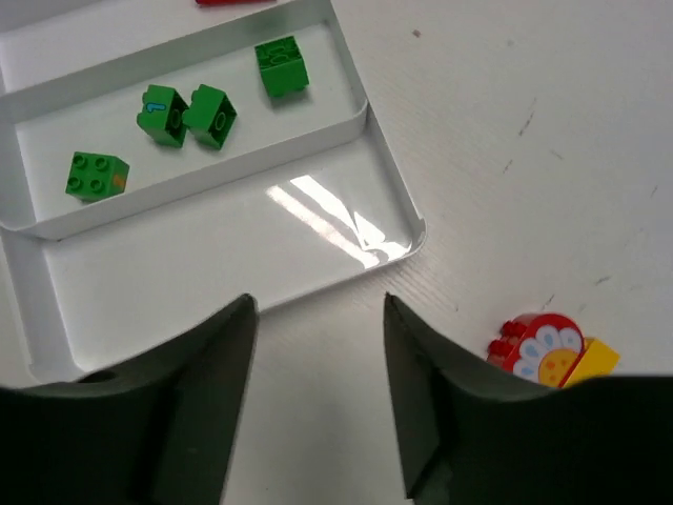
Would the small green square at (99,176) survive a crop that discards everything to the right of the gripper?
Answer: Yes
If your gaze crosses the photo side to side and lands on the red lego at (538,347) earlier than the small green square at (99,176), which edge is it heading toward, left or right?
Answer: Left
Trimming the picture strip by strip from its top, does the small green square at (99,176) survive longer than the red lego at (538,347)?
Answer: No
